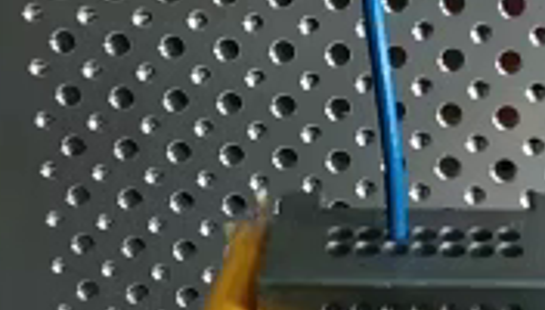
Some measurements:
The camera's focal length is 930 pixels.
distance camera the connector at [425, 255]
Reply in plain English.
The connector at [425, 255] appears at a camera distance of 11.7 cm.
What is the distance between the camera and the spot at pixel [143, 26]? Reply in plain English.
From the viewpoint of this photo, the spot at pixel [143, 26] is 34.1 cm away.
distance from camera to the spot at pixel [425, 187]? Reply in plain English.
The estimated depth of the spot at pixel [425, 187] from the camera is 33.9 cm.
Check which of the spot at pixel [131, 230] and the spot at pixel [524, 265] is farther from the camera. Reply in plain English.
Of the two, the spot at pixel [131, 230] and the spot at pixel [524, 265], the farther is the spot at pixel [131, 230].
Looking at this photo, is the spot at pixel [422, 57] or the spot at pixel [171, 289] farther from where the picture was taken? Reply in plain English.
Of the spot at pixel [422, 57] and the spot at pixel [171, 289], the more remote from the camera is the spot at pixel [171, 289].
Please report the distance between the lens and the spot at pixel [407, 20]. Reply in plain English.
From the viewpoint of this photo, the spot at pixel [407, 20] is 31.6 cm away.
